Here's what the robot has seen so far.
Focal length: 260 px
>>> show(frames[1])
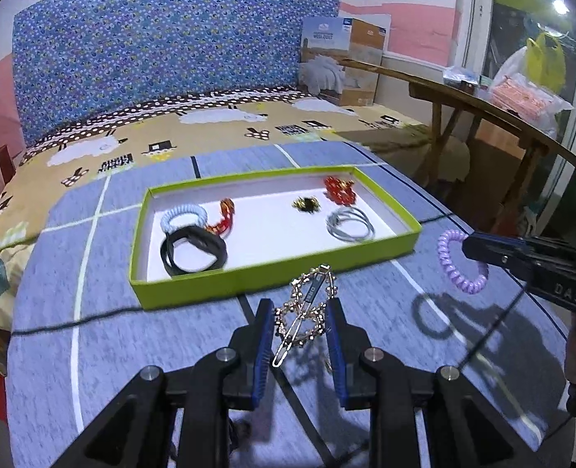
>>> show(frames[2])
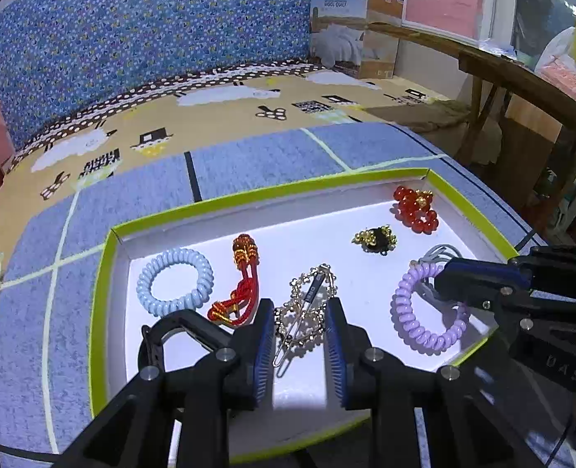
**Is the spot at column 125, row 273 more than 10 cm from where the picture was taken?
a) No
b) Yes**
b)

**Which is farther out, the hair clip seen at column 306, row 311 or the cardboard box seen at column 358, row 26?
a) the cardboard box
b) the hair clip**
a)

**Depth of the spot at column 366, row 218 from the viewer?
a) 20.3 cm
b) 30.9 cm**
a)

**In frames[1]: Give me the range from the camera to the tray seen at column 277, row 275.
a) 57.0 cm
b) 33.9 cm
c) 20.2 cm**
c)

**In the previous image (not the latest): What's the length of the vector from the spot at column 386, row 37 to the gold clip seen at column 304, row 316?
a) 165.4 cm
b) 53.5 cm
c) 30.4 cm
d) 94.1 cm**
a)

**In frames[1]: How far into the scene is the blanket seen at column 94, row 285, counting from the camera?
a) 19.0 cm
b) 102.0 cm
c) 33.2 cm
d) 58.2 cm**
a)

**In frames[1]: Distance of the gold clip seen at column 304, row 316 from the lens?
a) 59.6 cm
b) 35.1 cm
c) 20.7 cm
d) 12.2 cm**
d)

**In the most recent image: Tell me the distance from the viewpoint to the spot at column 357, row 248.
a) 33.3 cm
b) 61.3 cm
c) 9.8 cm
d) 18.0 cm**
d)

